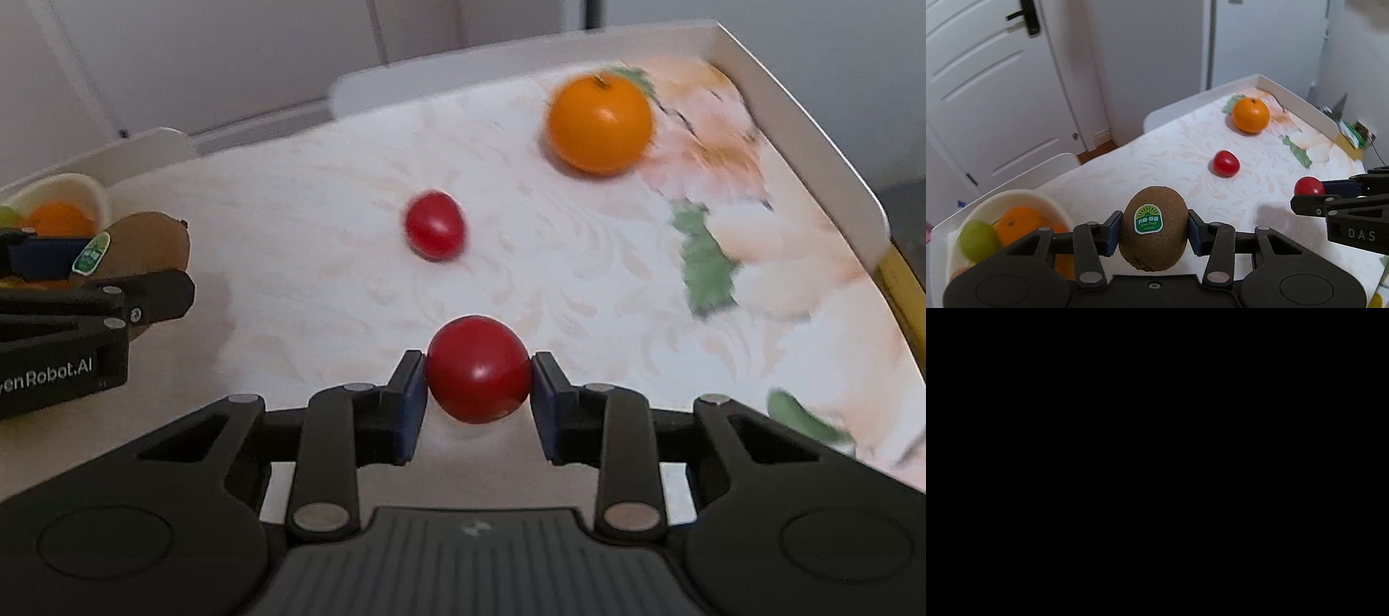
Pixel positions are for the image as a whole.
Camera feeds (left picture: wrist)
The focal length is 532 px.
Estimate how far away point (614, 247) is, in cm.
25.6
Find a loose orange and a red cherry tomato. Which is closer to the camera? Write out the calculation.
Loose orange: at (600, 127), depth ≈ 26.2 cm
Red cherry tomato: at (480, 372), depth ≈ 13.0 cm
Depths: 13.0 < 26.2
Closer: red cherry tomato
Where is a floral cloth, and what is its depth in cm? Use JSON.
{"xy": [751, 258], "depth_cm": 24.2}
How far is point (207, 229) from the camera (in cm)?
29.1
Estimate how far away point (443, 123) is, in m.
0.326
